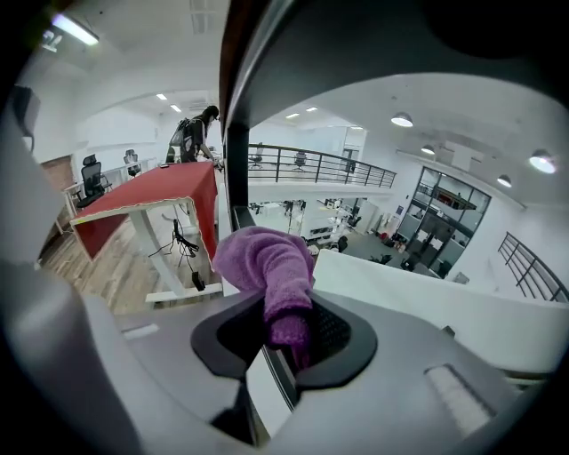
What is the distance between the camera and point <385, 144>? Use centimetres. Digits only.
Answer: 450.1
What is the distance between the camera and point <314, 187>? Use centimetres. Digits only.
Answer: 363.1
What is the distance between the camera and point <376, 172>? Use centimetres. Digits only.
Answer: 476.2
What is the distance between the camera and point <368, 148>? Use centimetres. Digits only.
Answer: 429.0
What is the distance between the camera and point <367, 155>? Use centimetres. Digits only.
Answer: 441.5
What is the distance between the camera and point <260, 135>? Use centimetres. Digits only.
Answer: 647.2
